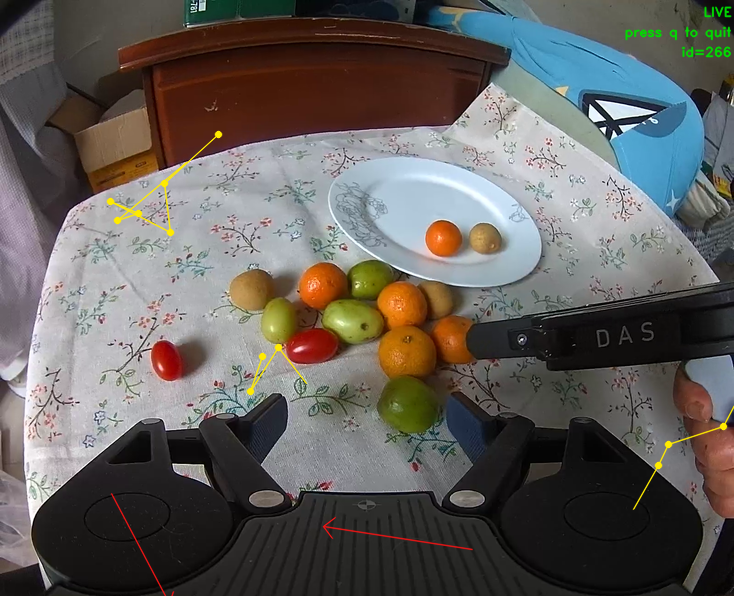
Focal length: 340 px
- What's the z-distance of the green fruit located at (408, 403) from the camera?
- 6.6 inches
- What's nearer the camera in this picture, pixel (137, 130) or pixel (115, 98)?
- Pixel (137, 130)
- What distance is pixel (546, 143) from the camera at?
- 13.7 inches
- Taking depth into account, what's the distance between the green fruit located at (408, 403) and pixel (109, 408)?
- 7.1 inches
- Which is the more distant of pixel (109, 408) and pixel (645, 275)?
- Pixel (645, 275)
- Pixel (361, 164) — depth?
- 13.3 inches
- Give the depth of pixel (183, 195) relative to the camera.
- 11.8 inches
